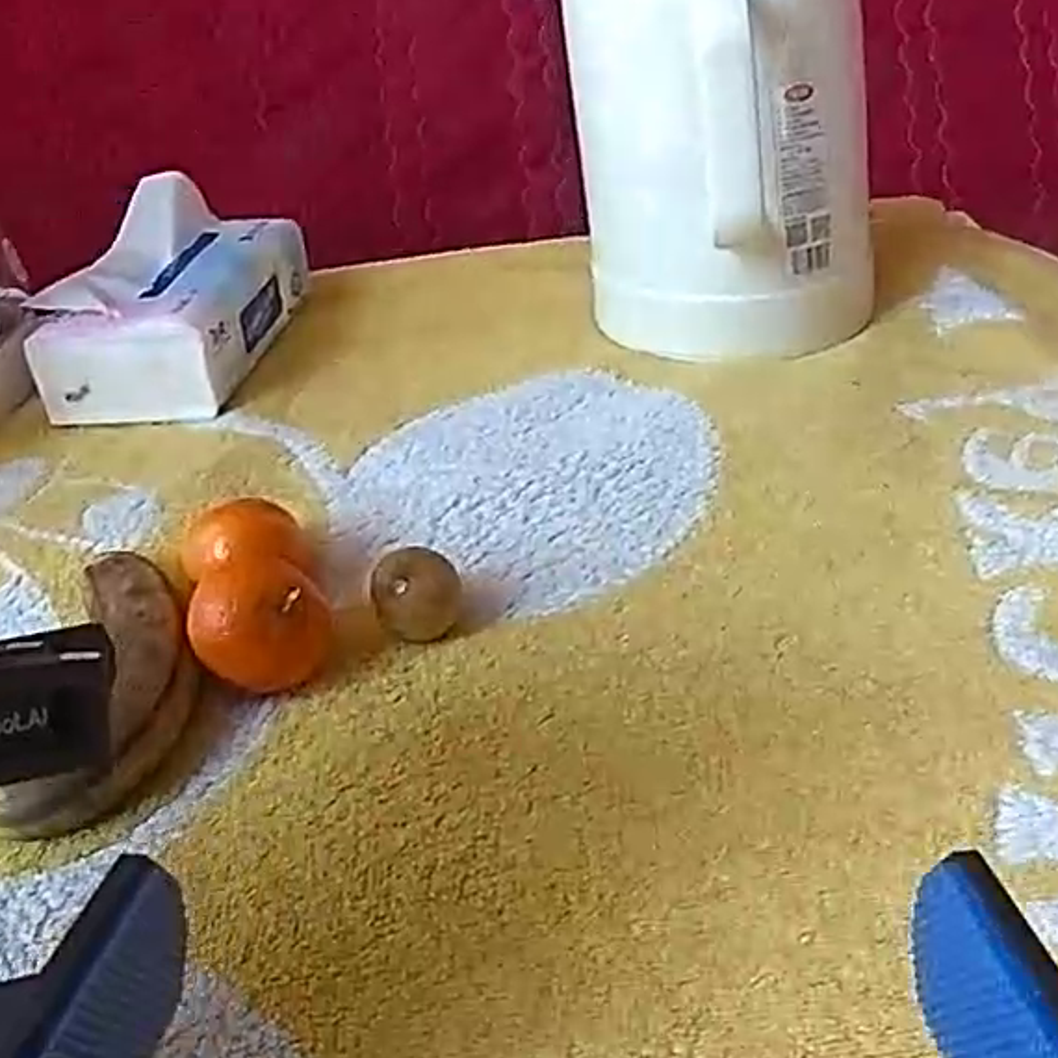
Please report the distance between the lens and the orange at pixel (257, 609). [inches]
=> 11.7
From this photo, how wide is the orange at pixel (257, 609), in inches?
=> 1.5
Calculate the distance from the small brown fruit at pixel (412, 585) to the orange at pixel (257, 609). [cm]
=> 4.4
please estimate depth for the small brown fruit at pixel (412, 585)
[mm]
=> 315
